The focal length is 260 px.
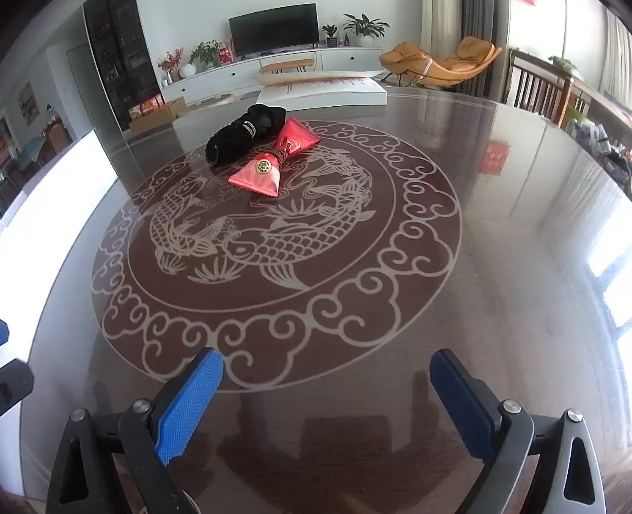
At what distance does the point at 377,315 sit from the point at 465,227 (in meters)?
0.103

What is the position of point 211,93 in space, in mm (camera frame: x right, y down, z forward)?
(-1160, -1823, 2313)

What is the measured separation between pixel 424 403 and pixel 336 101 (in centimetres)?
40.0

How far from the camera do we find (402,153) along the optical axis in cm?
24.9

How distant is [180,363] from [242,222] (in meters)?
0.117

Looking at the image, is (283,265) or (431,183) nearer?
(283,265)

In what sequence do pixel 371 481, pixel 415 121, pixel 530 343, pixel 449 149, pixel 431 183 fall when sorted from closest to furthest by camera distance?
pixel 371 481
pixel 530 343
pixel 431 183
pixel 449 149
pixel 415 121

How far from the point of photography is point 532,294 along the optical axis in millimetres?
133

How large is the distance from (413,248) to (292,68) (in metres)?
2.674

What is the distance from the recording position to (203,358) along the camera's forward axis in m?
0.097

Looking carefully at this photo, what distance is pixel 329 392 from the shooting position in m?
0.116

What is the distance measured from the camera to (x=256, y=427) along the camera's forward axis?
0.107 m

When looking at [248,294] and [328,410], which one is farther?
[248,294]

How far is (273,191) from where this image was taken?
0.216m

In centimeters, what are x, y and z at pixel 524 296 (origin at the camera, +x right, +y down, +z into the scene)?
(14.1, 2.3, 13.3)

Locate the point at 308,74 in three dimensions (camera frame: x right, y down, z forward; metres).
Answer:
(-0.016, -0.323, 0.379)

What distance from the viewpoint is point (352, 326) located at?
138mm

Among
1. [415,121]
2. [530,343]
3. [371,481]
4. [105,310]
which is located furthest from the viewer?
[415,121]

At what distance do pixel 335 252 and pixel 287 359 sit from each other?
2.99 inches

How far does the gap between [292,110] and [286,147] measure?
177 millimetres

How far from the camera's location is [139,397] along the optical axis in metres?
0.118

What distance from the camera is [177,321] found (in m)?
0.151

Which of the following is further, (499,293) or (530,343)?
(499,293)
